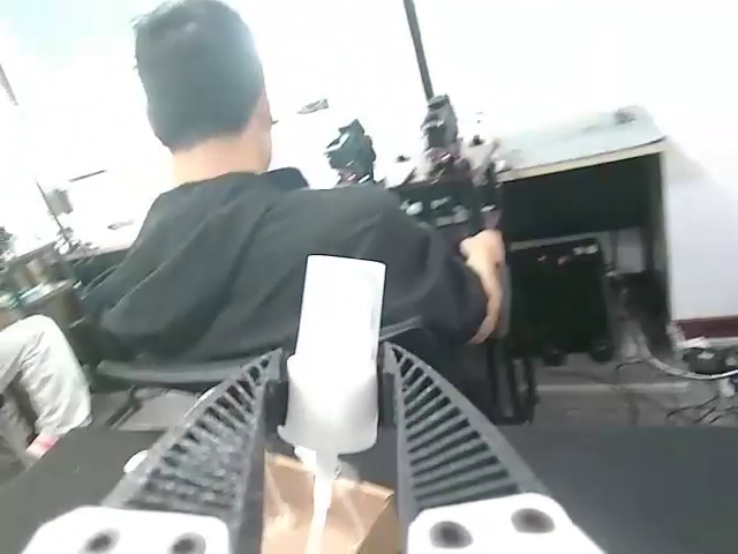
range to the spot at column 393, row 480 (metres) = 0.44
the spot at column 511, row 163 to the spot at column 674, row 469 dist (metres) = 1.09
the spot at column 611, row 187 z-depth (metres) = 1.40
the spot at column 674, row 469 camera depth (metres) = 0.38
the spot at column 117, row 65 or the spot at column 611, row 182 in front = spot at column 611, row 182
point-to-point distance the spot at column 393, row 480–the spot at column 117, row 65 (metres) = 2.25
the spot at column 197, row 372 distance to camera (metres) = 0.65
